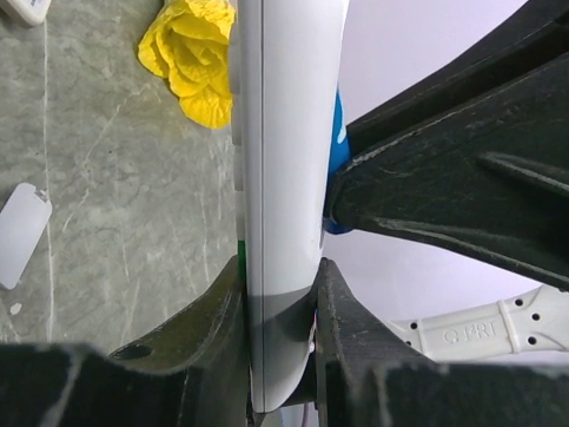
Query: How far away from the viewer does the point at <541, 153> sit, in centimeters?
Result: The depth is 10.1 cm.
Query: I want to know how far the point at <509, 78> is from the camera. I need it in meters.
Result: It's 0.111 m away.
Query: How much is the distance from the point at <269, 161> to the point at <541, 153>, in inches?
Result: approx 2.5 in
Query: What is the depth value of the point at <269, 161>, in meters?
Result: Estimated at 0.090 m.
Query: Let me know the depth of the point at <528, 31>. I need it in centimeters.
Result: About 10.8 cm from the camera.
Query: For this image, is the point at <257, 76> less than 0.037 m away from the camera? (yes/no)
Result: no
